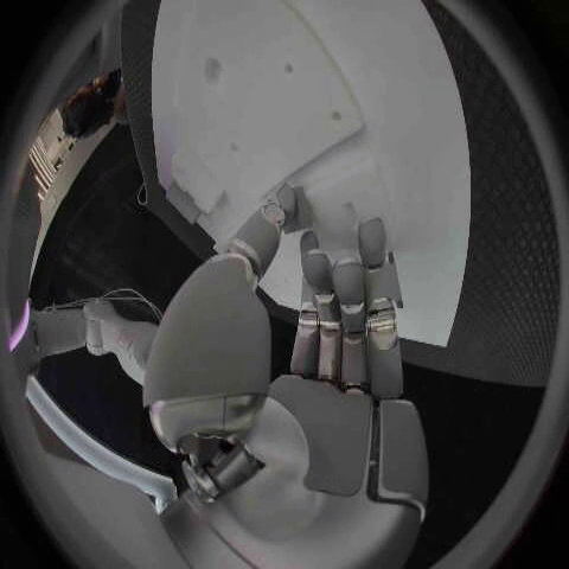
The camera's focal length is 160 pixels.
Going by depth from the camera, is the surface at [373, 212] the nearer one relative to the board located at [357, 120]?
no
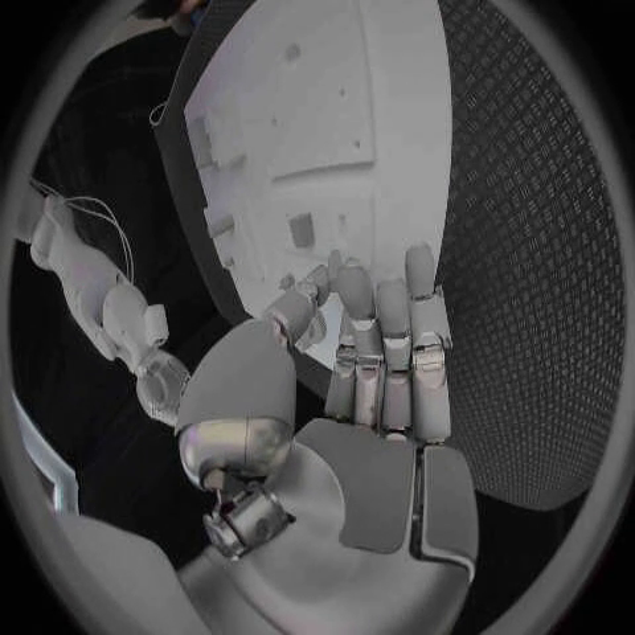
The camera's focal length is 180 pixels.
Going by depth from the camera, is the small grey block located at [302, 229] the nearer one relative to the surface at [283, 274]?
yes
